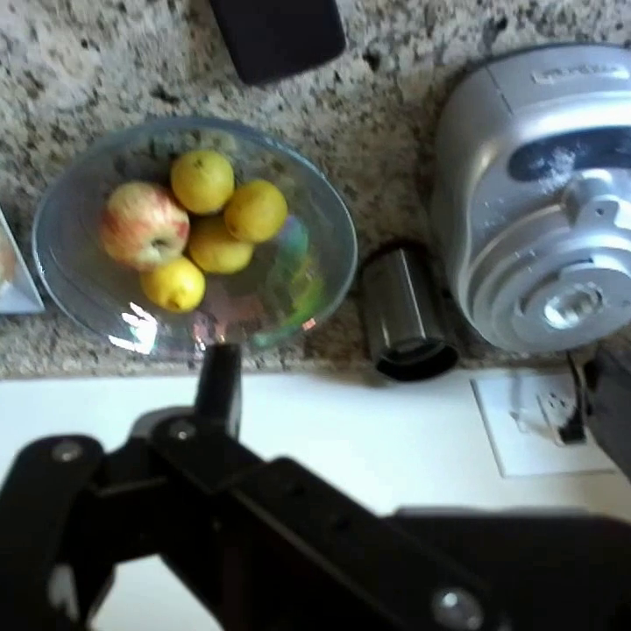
Q1. teleop here, will the apple located at (145, 224) fit between the pads at 200 millimeters open? Return a boolean.
A1. True

